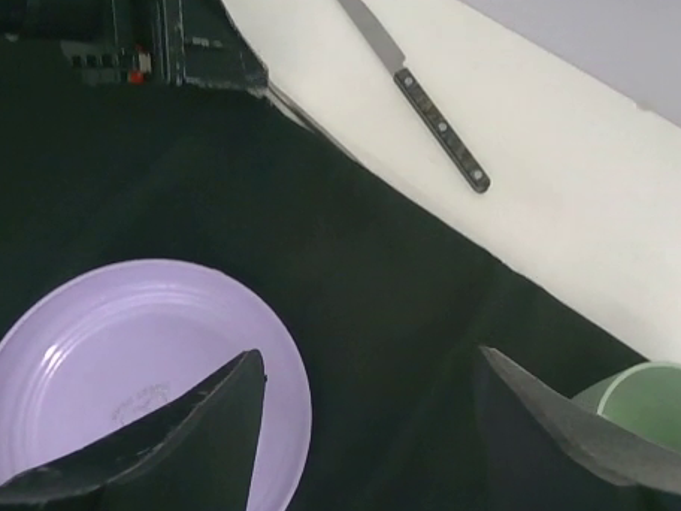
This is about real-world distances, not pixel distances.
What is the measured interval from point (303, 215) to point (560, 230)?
185 millimetres

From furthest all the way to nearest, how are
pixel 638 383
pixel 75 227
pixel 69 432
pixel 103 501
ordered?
pixel 75 227 → pixel 69 432 → pixel 638 383 → pixel 103 501

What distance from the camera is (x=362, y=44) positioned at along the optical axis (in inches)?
18.57

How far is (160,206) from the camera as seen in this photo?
41.6 cm

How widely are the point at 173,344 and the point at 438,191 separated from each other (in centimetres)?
21.2

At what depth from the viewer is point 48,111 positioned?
443 mm

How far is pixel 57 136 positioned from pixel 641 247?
1.411 ft

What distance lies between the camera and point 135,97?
44.7 centimetres

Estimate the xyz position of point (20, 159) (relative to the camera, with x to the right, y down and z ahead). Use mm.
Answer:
(-227, -68, 429)

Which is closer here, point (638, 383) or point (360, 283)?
point (638, 383)

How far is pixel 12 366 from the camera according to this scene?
35.8 cm

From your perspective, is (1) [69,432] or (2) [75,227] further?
(2) [75,227]

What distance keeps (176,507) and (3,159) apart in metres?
0.42

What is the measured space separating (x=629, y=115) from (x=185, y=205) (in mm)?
344

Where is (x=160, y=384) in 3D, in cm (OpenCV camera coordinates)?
(-11.3, 8.2, 36.8)

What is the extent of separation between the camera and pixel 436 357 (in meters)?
0.38

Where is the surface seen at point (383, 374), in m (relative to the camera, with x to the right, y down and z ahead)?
(0.028, 0.077, 0.373)

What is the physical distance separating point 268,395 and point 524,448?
0.28 m

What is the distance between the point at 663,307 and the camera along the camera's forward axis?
39.6cm

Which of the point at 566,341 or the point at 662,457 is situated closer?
the point at 662,457

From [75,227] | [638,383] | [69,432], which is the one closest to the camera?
[638,383]

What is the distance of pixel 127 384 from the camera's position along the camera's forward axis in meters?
0.37

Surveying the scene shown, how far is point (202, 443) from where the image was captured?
0.10 meters
